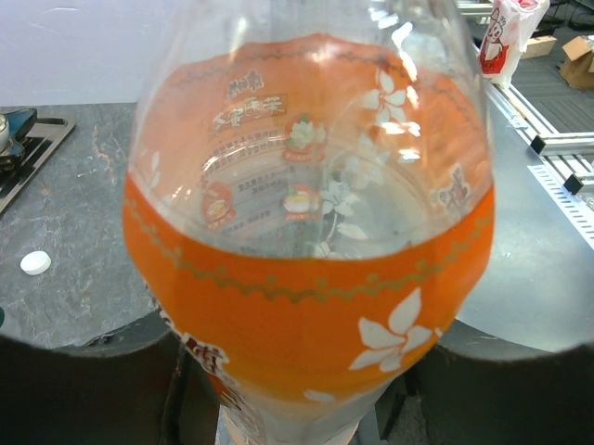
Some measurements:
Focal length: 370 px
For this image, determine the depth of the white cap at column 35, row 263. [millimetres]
approx. 486 mm
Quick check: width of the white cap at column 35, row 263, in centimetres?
approx. 3.8 cm
